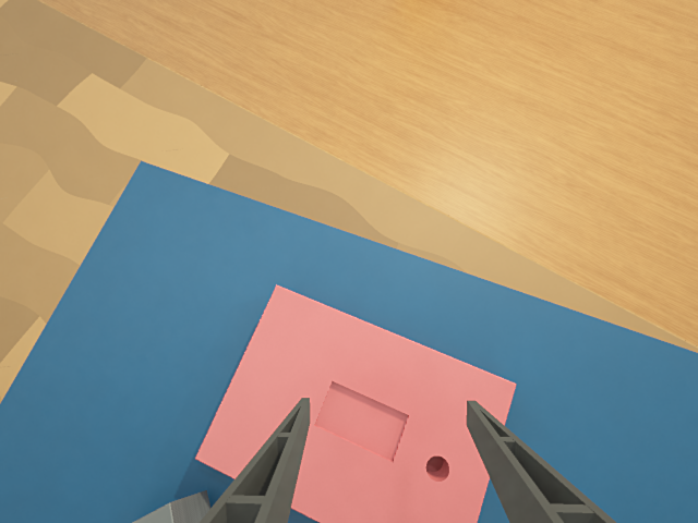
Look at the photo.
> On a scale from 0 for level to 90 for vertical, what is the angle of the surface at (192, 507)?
90 degrees
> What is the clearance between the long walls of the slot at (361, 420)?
1.1 in
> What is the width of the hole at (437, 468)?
0.5 in
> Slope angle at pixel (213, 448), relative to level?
0 degrees
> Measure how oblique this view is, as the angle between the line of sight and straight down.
15 degrees
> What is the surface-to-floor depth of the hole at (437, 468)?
0.6 in
